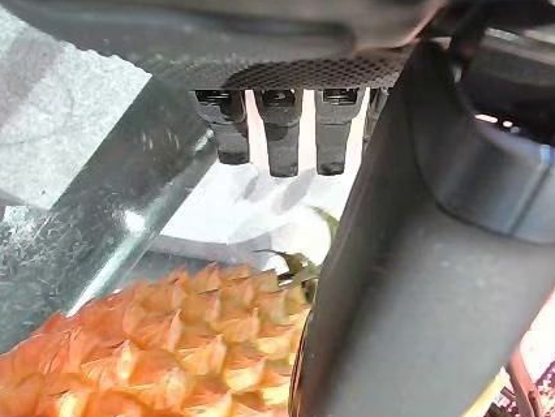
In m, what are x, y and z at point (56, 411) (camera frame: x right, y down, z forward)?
(-0.067, 0.062, 0.128)

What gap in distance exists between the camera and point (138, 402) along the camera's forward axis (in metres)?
0.125

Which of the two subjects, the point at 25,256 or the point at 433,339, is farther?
the point at 25,256

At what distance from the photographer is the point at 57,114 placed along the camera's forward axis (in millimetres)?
234

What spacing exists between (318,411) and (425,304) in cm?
4.2

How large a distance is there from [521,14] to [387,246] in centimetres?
3.7

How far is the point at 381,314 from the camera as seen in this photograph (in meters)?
0.065

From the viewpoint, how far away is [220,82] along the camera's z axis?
0.101 metres

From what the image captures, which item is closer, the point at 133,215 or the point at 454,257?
the point at 454,257

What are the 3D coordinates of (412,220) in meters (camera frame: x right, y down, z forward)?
(0.020, 0.002, 0.057)

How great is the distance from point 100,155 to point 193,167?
0.066 m

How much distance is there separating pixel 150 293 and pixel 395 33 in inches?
4.85

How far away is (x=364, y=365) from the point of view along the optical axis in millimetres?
73

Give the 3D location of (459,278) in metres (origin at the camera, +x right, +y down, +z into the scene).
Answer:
(0.027, 0.010, 0.057)

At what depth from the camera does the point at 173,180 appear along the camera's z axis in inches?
12.17

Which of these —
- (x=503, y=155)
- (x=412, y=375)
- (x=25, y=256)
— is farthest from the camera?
(x=25, y=256)

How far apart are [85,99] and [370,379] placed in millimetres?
228

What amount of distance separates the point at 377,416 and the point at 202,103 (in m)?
0.104

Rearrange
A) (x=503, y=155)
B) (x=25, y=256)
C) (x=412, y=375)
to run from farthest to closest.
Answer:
(x=25, y=256)
(x=412, y=375)
(x=503, y=155)

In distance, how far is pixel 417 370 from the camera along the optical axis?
7.0cm

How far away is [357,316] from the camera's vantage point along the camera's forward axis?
0.068 meters

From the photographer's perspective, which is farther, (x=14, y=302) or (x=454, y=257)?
(x=14, y=302)

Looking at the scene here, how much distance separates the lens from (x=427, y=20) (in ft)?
0.179
